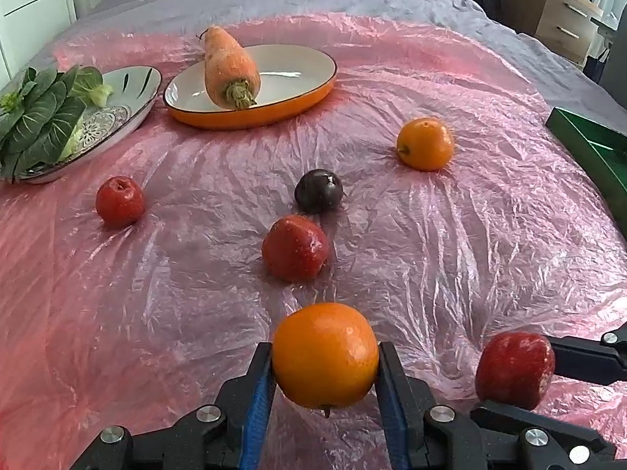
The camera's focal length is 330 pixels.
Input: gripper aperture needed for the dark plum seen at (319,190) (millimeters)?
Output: That'd be about 29 millimeters.
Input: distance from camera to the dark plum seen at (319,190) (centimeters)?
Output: Looks like 18.2 centimeters.
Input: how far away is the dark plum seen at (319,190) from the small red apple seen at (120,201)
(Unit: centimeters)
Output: ~12.0 centimeters
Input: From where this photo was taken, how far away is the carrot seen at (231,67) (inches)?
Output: I'd say 8.9 inches.
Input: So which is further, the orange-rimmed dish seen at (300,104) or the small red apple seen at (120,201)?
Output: The orange-rimmed dish is the more distant one.
